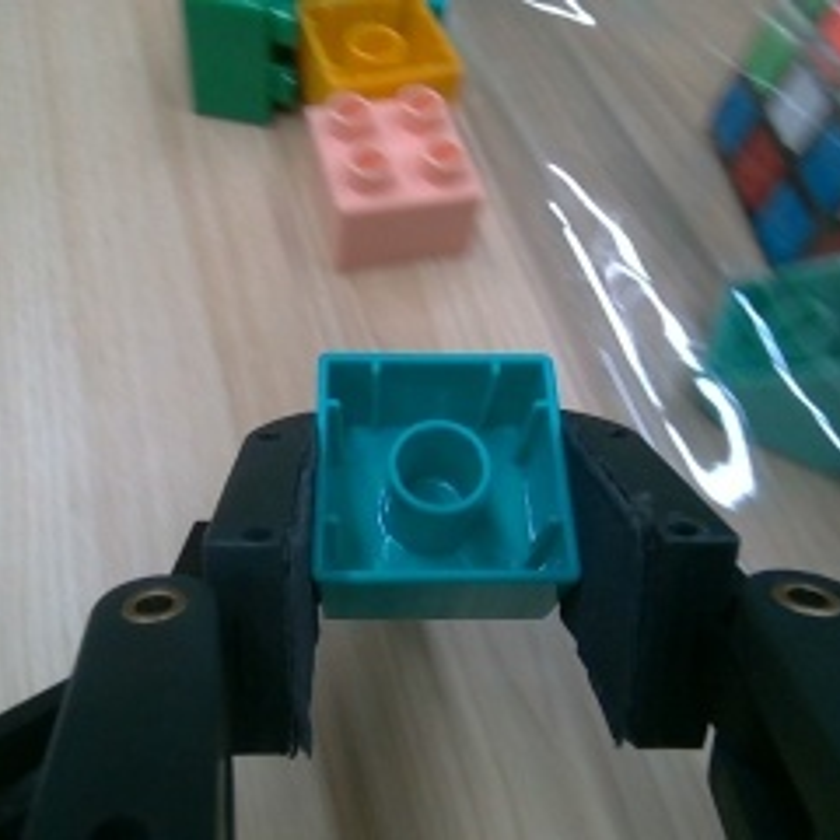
At a constant speed, which of the pink brick at pixel 404,187 or the teal block at pixel 442,533 would the camera reach later if heading straight for it?
(1) the pink brick
(2) the teal block
(1) the pink brick
If a level laser beam moves downward across the image from its top, which of the pink brick at pixel 404,187 or the teal block at pixel 442,533 does it cross first?
(1) the pink brick
(2) the teal block
(1) the pink brick
